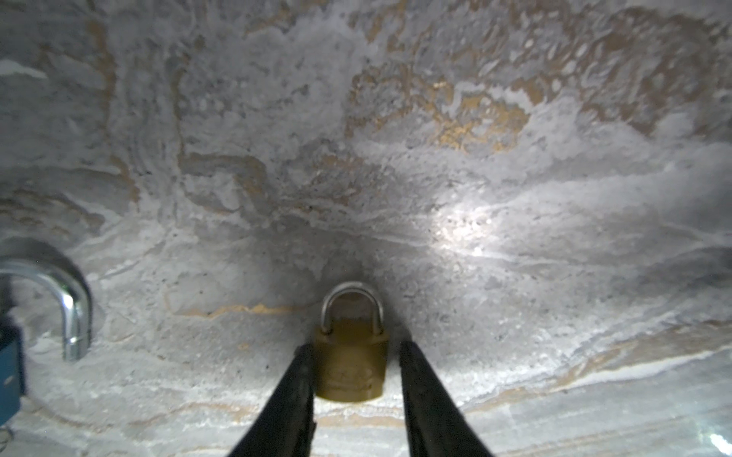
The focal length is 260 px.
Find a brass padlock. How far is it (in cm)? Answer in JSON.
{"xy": [352, 341], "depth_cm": 8.3}
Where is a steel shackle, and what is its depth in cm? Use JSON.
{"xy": [352, 286], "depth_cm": 8.7}
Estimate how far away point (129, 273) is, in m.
0.087
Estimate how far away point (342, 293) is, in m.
0.088
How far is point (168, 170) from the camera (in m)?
0.077
